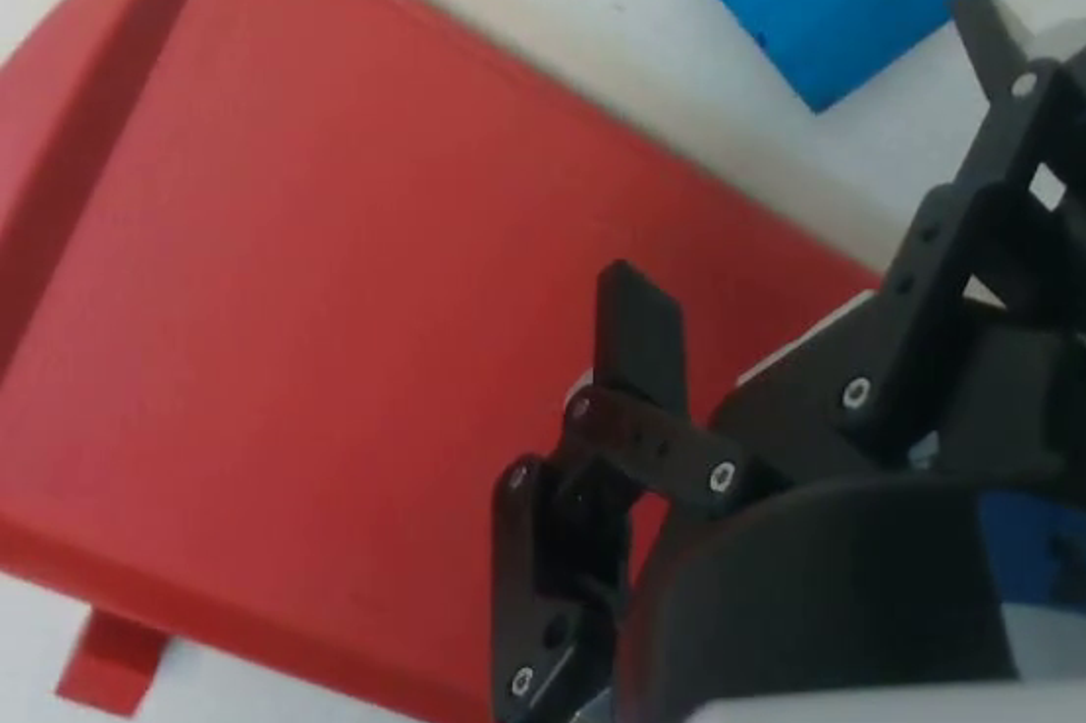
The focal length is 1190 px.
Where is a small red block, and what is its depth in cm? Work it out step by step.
Location: (110, 661)
Endpoints: (94, 707), (130, 622)
Span in the image = √((130 − 94)² + (707 − 622)²) = 92 px
Real span ≈ 3.3 cm
Distance = focal length × real span / span in the image = 1190 × 3.3 / 92 = 42.7 cm
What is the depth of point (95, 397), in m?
0.388
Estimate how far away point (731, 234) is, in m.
0.362
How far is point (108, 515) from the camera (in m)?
0.419
